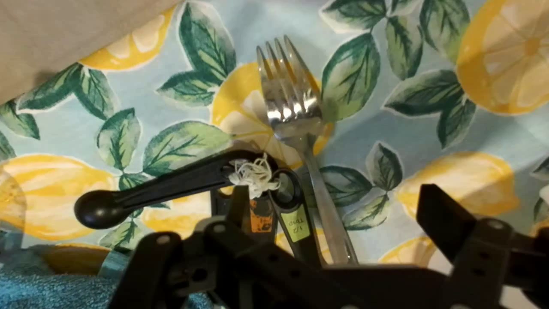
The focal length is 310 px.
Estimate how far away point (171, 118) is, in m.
0.194
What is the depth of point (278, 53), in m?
0.177
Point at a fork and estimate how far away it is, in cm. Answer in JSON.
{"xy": [298, 124], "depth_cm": 18.6}
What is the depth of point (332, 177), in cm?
21.6
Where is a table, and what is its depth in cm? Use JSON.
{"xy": [493, 132], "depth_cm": 20.5}
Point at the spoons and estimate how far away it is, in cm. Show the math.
Position in the image: (195, 176)
Opposite edges: (75, 217), (234, 168)
Span in the image = √((234 - 75)² + (217 - 168)²) = 166 px
Real span ≈ 11.6 cm
Distance = focal length · real span / span in the image = 310 · 11.6 / 166 = 21.7 cm
